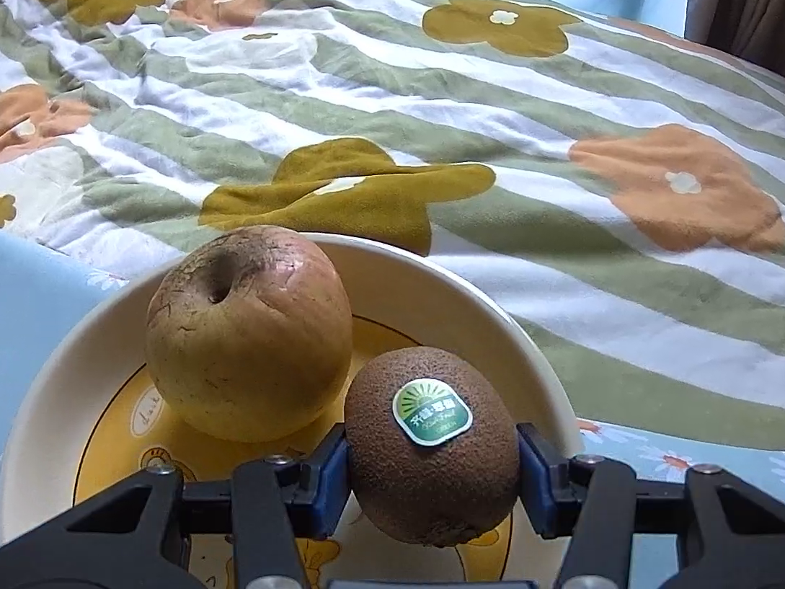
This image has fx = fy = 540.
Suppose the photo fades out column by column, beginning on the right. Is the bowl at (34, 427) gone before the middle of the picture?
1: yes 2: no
2: no
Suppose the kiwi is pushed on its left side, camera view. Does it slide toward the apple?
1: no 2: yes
1: no
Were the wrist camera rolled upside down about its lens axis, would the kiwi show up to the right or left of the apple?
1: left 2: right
1: left
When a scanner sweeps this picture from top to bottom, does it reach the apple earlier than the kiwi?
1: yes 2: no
1: yes
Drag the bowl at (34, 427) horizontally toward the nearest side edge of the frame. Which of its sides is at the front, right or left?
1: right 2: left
2: left
